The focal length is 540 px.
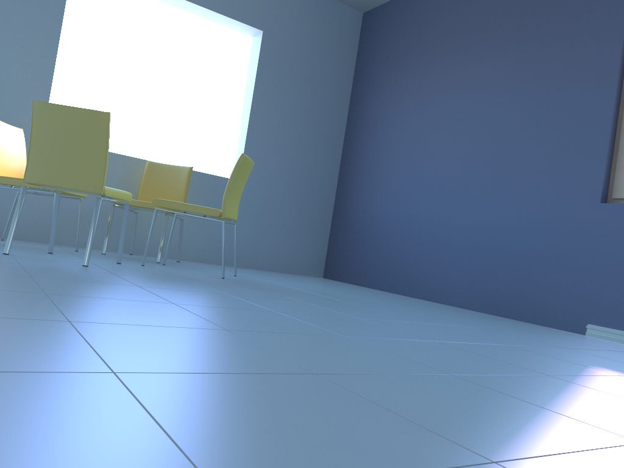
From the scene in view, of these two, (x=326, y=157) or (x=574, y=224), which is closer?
(x=574, y=224)

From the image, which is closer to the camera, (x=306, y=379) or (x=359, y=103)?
(x=306, y=379)

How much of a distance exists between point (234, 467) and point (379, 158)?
415cm

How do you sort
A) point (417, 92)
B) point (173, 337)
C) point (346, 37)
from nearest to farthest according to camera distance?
point (173, 337) < point (417, 92) < point (346, 37)

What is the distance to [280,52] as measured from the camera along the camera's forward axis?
4.60 meters

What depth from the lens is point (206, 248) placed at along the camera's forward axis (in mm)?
4334

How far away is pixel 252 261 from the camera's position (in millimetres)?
4565

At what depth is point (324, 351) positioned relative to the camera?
1209 mm

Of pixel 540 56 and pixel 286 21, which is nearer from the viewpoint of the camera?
pixel 540 56

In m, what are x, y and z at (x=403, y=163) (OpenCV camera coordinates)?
(0.72, -0.56, 4.28)

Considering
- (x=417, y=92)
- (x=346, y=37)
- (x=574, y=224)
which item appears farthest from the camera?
(x=346, y=37)

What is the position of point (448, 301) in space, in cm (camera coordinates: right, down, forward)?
(93, 46, 368)

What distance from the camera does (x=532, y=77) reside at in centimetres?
339

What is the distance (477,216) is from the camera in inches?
141

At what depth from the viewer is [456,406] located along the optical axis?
0.89 m

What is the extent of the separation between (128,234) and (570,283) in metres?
2.98

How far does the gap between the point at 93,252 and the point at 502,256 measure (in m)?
2.62

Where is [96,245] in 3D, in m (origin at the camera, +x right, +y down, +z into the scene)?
(-1.55, 0.09, 3.88)

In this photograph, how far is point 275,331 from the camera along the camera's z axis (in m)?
1.38

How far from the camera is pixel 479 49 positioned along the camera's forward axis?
3.79 metres

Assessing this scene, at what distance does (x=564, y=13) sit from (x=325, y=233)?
8.42 ft

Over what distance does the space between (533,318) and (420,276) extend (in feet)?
3.14

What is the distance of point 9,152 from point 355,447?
10.5ft
